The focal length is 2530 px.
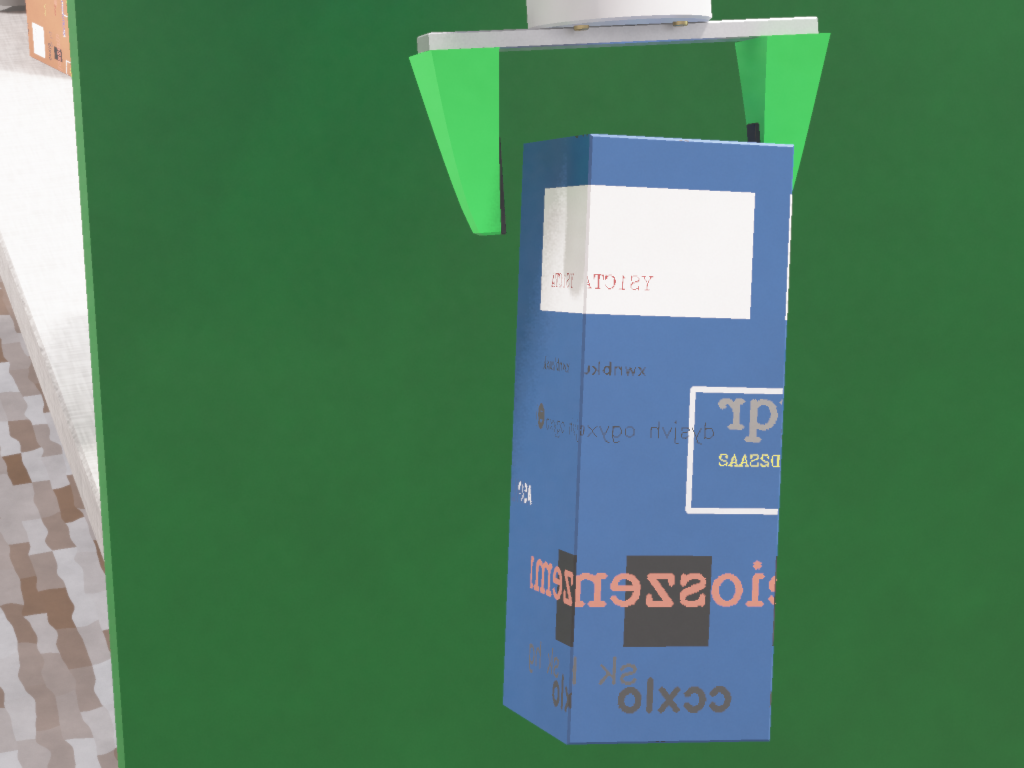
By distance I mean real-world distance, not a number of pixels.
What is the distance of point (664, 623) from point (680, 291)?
4.18 inches

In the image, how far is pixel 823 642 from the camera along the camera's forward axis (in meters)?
1.21

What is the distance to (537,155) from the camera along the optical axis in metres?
0.85

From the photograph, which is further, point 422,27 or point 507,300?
point 507,300

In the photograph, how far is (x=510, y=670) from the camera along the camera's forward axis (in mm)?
864

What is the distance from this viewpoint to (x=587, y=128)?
3.394ft

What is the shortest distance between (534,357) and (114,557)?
0.28 metres

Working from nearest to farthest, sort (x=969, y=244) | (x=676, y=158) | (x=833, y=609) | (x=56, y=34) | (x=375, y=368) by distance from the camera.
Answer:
(x=676, y=158) < (x=375, y=368) < (x=969, y=244) < (x=833, y=609) < (x=56, y=34)

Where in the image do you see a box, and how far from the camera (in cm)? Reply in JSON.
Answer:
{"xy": [647, 438], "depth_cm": 80.2}

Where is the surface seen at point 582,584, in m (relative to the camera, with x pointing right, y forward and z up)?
(0.022, 0.799, -0.063)

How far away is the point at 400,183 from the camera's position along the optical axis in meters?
1.02

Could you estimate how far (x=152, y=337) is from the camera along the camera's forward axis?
1.01m

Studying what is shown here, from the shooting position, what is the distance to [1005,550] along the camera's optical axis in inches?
47.87

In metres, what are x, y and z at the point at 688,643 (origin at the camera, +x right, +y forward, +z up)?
(0.057, 0.809, -0.083)

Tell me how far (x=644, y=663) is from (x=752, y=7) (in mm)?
338

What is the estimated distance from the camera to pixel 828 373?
3.715ft

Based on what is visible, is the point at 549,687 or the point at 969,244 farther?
the point at 969,244

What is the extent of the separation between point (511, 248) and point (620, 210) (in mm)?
256
